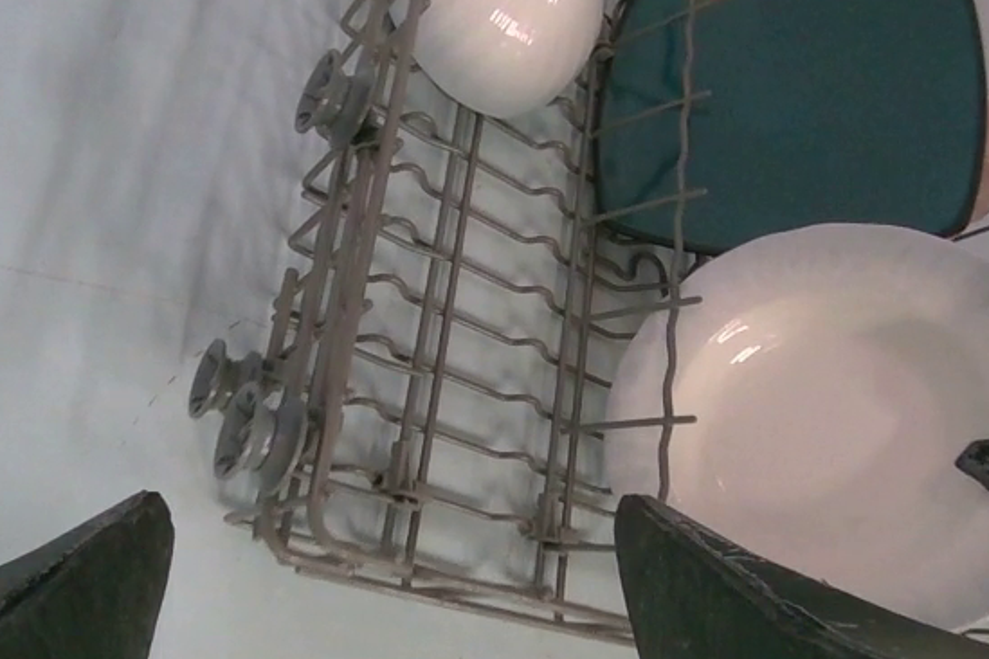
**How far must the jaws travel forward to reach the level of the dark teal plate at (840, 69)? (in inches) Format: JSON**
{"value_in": 11.9}

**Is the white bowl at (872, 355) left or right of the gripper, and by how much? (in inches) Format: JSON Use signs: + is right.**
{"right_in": 8.1}

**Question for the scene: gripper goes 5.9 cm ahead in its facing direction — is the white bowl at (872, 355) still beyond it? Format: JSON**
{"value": true}

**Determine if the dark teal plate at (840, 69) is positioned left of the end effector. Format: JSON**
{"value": false}

